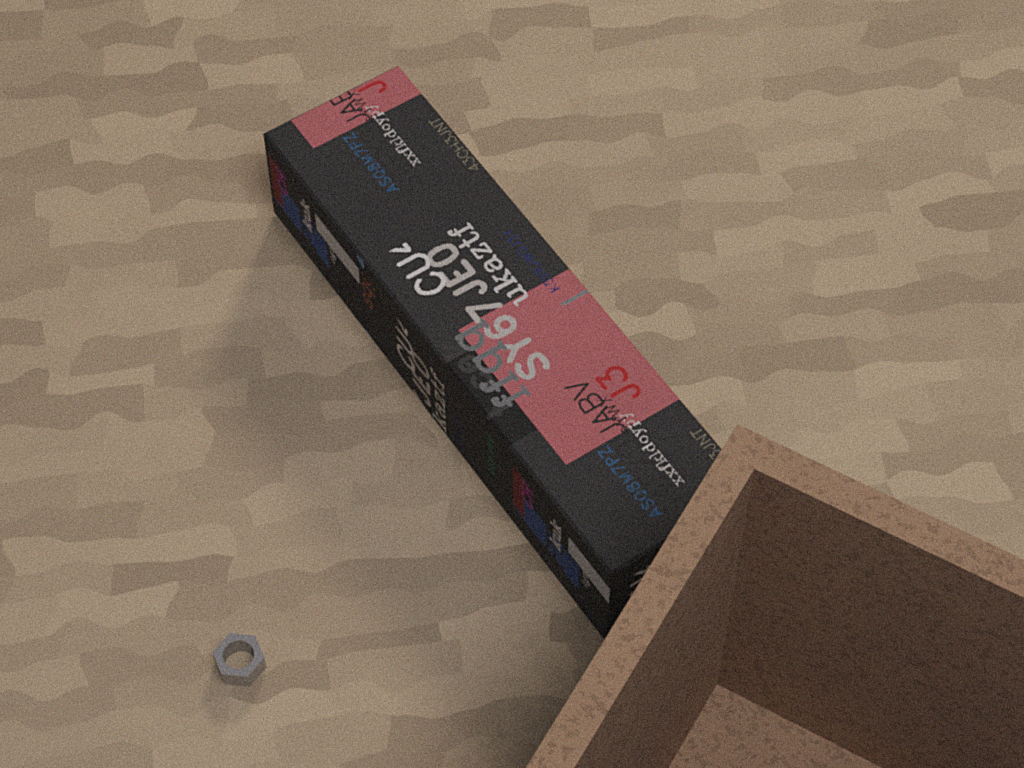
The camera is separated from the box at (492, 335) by 671 mm.
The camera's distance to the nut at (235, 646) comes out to 659 mm.
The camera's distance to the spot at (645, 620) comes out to 533 mm.
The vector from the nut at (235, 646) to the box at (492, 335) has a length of 114 mm.
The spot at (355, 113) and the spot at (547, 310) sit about 94 mm from each other.
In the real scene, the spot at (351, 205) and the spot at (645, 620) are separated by 210 mm, point to point.
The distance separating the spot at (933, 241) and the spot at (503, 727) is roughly 216 mm.
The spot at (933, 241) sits 741 mm from the camera.
